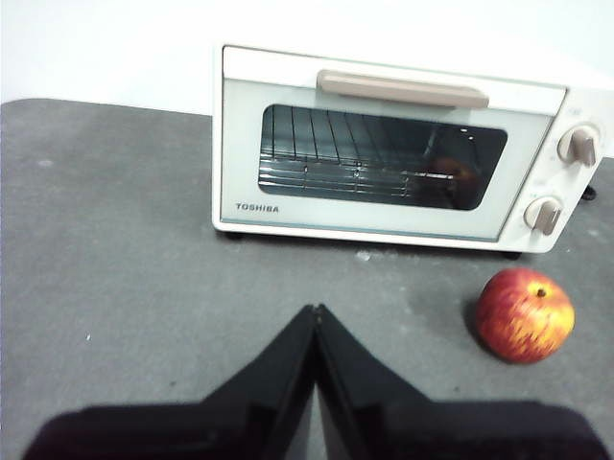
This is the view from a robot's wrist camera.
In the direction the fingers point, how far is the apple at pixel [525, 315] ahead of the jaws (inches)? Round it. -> 8 in
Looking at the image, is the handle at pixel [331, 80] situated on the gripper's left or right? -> right
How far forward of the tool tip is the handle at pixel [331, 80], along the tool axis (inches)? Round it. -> 10 in
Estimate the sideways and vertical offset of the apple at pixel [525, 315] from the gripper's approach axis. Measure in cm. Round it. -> right: 16 cm; down: 11 cm
